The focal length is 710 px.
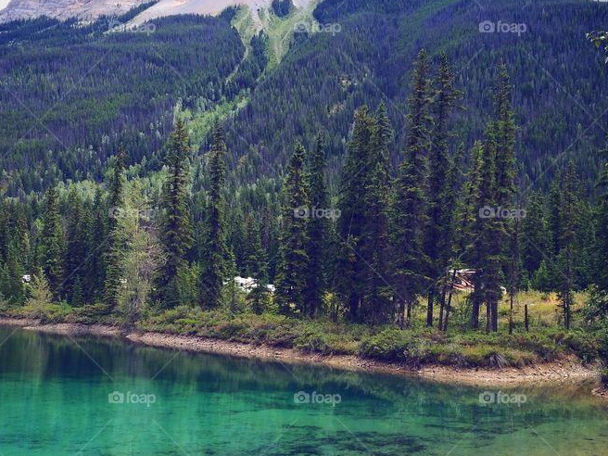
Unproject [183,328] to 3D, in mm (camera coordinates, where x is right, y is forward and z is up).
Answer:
(-12113, 70947, -10149)

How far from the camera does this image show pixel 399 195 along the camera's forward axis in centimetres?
6233

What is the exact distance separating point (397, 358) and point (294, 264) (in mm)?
16301

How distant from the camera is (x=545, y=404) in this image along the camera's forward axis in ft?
128

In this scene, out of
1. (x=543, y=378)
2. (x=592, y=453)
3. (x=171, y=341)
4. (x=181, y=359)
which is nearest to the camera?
(x=592, y=453)

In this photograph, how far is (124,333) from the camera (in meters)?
76.8

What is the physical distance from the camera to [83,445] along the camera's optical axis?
28.4 meters

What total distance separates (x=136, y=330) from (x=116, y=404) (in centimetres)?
3819

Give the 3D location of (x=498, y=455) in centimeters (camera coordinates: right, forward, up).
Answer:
(751, 2697, -879)

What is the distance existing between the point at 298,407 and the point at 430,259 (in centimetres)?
2604

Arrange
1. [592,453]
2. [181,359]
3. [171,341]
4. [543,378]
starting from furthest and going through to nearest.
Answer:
1. [171,341]
2. [181,359]
3. [543,378]
4. [592,453]

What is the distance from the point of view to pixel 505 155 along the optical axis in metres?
61.3

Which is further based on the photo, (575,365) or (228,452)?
(575,365)

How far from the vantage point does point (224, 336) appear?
6671 cm

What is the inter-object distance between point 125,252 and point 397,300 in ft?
108

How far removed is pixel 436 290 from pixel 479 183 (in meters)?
9.88

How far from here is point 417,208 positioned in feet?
204

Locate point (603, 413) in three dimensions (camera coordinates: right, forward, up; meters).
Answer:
(15.39, 35.95, -9.53)

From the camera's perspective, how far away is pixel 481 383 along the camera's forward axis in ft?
156

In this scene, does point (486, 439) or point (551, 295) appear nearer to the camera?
point (486, 439)

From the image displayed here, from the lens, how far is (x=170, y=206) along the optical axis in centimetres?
7931

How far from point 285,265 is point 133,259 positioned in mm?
18772

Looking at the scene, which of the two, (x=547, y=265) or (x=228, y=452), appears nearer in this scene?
(x=228, y=452)
